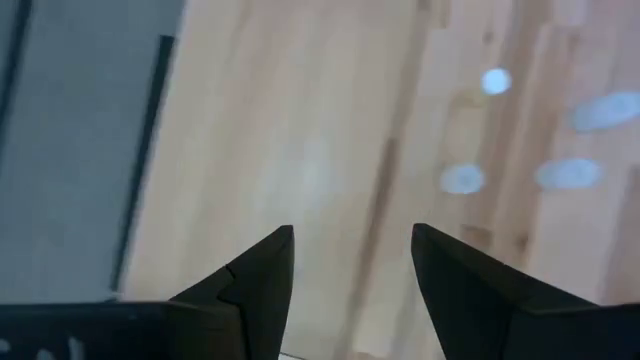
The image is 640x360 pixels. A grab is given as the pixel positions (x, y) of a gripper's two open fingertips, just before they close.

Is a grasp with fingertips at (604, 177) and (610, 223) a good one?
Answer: No

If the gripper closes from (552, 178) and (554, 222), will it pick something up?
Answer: No

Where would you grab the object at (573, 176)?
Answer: [[559, 152], [564, 197]]

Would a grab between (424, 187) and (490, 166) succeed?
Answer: Yes

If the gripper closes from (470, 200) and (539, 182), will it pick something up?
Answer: No

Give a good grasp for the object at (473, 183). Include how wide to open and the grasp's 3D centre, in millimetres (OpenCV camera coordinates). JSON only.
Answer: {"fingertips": [[455, 159], [462, 202]], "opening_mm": 49, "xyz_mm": [153, -4, 365]}

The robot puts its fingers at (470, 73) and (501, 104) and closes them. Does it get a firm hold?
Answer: Yes

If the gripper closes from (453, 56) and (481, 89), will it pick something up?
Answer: No

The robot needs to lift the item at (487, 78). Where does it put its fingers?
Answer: [[472, 74], [498, 104]]

